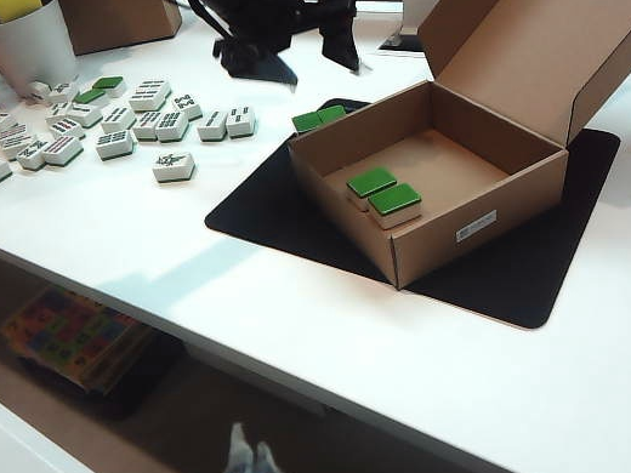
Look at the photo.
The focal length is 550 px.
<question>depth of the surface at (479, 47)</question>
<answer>~0.607 m.</answer>
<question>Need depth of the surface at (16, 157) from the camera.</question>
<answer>~0.766 m.</answer>
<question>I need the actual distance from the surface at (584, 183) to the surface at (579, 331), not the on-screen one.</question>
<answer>~0.186 m.</answer>
